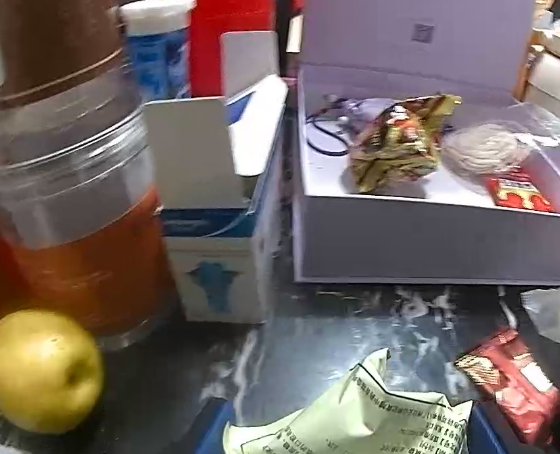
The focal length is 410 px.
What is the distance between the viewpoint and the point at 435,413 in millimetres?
89

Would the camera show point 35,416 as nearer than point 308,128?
Yes

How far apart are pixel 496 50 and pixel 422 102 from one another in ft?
0.532

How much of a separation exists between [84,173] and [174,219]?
0.138 feet

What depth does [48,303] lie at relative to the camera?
0.160 m

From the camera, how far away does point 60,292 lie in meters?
0.156

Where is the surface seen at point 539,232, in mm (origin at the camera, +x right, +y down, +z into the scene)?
(148, -2, 198)

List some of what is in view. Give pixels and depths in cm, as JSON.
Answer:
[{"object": "apple", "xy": [43, 370], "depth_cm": 13.0}, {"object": "open lilac box", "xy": [453, 242], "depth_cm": 20.4}]

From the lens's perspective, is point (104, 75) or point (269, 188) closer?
point (104, 75)

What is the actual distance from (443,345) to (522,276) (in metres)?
0.080

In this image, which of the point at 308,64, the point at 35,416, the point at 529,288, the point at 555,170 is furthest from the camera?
the point at 308,64

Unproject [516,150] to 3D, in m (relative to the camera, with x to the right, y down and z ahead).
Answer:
(0.193, -0.073, 0.295)

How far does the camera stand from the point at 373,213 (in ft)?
0.639

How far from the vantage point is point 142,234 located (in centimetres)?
16.4

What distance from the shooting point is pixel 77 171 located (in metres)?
0.135

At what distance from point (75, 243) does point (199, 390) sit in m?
0.086

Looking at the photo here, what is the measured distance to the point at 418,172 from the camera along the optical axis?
0.892 ft

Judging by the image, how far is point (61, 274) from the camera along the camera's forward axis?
0.151 meters
